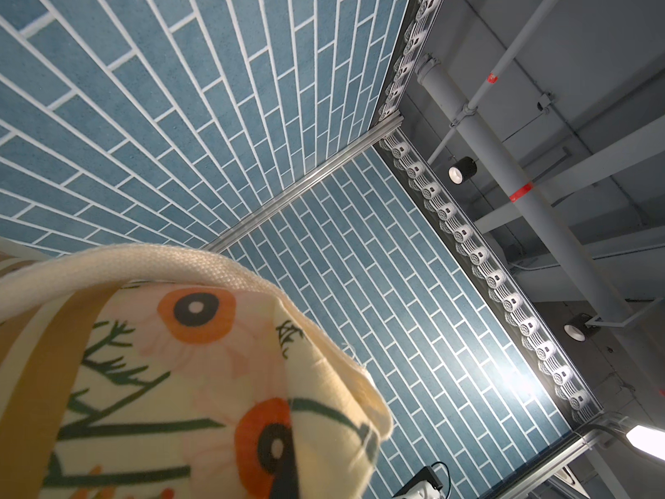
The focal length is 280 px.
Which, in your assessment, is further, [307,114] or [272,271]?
[272,271]

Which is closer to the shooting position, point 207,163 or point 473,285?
point 207,163

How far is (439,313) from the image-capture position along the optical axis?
0.835m

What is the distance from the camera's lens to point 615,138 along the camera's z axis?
2113mm

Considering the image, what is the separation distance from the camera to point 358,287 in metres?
0.833

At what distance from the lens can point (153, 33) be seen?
0.311 meters

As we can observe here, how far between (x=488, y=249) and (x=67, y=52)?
0.964 m

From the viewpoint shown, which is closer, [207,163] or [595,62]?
[207,163]

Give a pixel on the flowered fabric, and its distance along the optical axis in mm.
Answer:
(134,367), 76 mm

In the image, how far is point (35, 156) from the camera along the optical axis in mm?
319

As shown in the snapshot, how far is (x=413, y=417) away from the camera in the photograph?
0.776 m

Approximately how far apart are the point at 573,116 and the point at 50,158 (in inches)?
114.66

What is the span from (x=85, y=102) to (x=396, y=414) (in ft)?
2.902

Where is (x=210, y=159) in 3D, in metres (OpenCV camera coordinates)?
(-0.239, -0.162, 0.532)

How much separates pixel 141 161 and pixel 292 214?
0.466m

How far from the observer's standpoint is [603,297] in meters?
2.019

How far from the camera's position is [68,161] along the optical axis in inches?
13.80

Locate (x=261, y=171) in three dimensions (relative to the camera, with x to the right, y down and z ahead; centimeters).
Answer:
(-17.7, -17.5, 68.3)
